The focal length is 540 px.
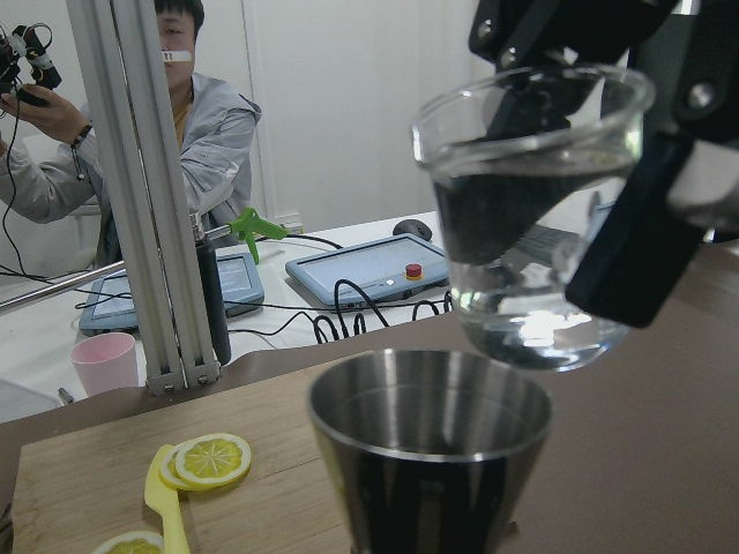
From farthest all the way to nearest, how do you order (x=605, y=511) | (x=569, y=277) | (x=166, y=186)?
1. (x=166, y=186)
2. (x=605, y=511)
3. (x=569, y=277)

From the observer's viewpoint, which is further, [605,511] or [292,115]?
[292,115]

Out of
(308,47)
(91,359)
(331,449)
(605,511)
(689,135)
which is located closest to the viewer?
(689,135)

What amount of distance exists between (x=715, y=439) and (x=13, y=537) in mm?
554

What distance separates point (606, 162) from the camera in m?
0.10

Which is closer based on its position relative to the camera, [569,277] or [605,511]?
[569,277]

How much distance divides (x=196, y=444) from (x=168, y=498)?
0.05m

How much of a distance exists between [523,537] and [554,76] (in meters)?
0.34

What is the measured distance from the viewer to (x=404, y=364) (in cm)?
27.7

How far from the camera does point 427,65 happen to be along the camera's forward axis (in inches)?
103.05

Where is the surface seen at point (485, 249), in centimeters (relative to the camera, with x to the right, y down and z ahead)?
(2.6, -0.7, 12.1)

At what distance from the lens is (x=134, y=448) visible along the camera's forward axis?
44.3 centimetres

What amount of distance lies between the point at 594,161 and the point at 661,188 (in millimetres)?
13

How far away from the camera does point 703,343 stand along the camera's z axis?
1.948 feet

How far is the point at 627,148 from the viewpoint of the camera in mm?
101

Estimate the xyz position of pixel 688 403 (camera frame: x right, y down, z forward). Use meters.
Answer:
(0.296, 0.115, 0.498)

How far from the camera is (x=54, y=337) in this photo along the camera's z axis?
0.88 meters

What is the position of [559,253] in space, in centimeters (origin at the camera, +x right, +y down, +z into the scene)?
(4.0, -0.6, 11.2)

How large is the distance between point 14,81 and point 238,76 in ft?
4.86

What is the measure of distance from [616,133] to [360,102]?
2610mm

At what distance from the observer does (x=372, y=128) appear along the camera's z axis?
2.64 m

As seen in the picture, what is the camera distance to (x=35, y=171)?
116.5 cm

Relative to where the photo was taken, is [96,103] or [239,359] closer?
[96,103]
